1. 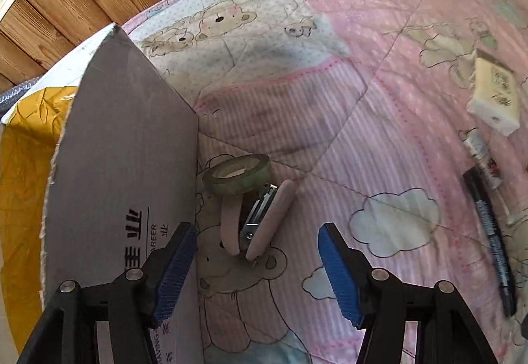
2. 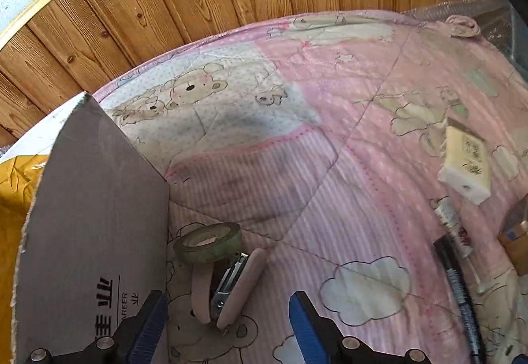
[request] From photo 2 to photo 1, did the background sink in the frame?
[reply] No
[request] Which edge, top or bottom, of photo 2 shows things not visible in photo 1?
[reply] Top
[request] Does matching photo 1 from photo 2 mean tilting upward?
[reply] No
